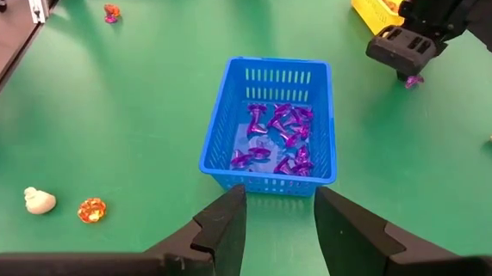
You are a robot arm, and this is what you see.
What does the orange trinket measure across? 2.6 cm.
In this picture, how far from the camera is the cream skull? 25.9 cm.
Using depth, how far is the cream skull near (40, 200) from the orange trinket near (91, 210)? 4.9 cm.
